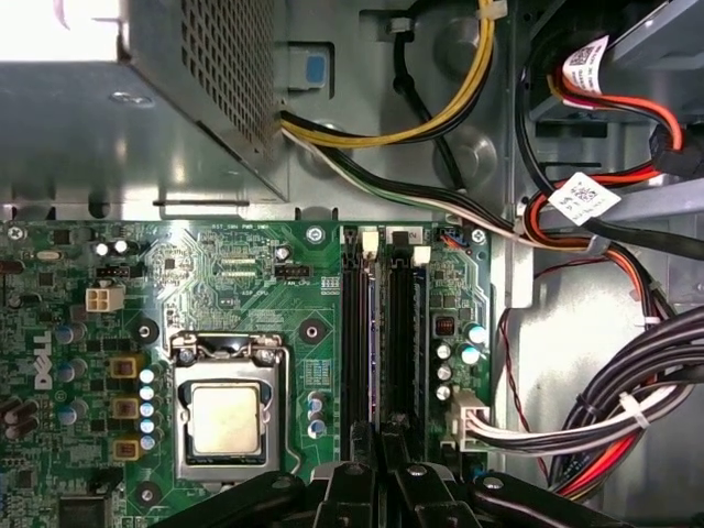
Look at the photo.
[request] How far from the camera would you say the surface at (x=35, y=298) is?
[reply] About 7.6 inches from the camera.
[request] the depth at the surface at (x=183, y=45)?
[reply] Looks like 2.8 inches.
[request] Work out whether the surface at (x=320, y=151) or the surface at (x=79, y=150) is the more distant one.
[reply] I'd go with the surface at (x=320, y=151).
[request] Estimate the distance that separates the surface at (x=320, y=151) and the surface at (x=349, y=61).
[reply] Roughly 2.1 inches in a straight line.
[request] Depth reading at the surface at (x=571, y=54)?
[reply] I'd say 5.6 inches.
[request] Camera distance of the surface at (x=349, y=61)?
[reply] 8.0 inches from the camera.
